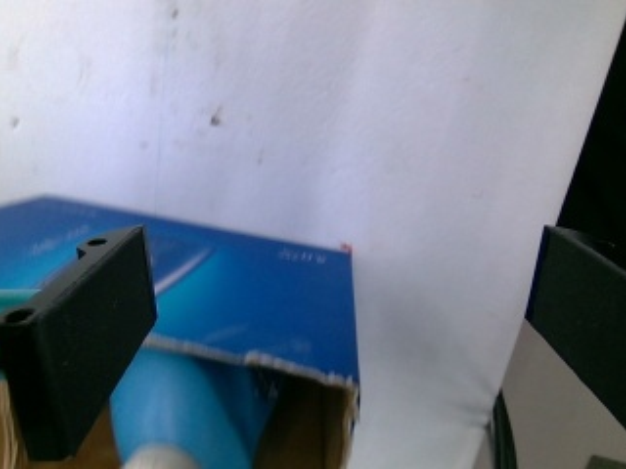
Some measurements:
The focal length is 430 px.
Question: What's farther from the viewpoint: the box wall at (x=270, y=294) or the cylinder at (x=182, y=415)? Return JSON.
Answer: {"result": "box wall"}

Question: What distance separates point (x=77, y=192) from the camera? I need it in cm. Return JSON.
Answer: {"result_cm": 32.4}

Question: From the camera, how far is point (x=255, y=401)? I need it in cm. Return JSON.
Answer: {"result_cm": 19.8}

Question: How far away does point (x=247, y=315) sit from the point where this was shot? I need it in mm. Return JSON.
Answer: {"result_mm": 204}

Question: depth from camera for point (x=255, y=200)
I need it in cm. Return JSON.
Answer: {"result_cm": 31.9}

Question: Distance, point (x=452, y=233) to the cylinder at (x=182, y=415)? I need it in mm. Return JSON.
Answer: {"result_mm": 228}

